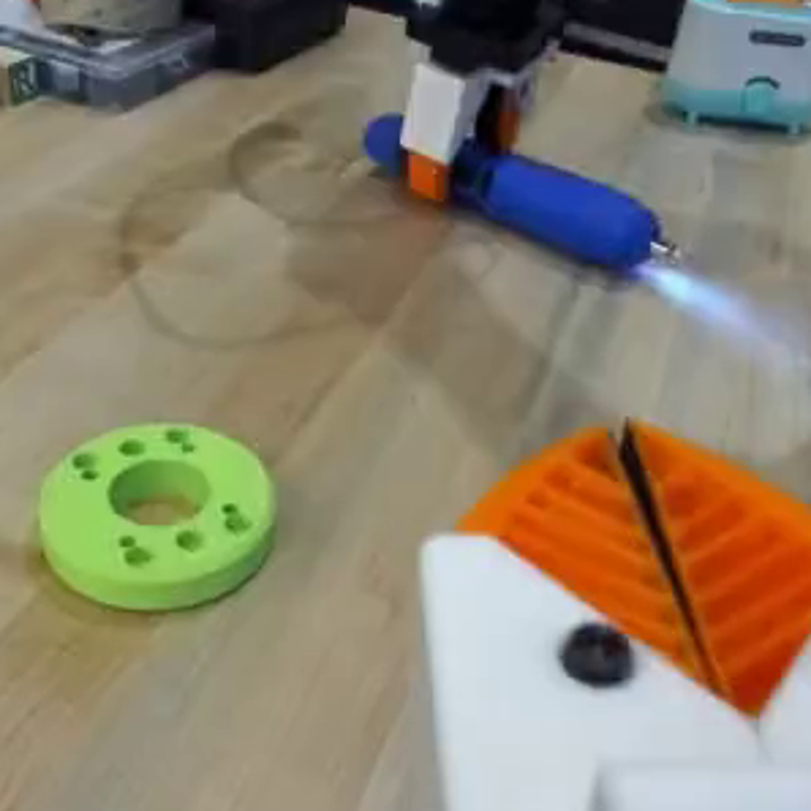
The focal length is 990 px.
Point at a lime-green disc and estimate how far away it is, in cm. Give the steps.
Pixel: (156, 499)
Opposite edges: (39, 517), (273, 517)
Size in pixels = 273 − 39 = 234 px
Real size ≈ 8.4 cm
Depth = focal length × real size ÷ size in pixels = 990 × 8.4 ÷ 234 = 35.5 cm
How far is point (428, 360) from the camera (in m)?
0.498
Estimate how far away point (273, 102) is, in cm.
75.1
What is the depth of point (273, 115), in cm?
73.2
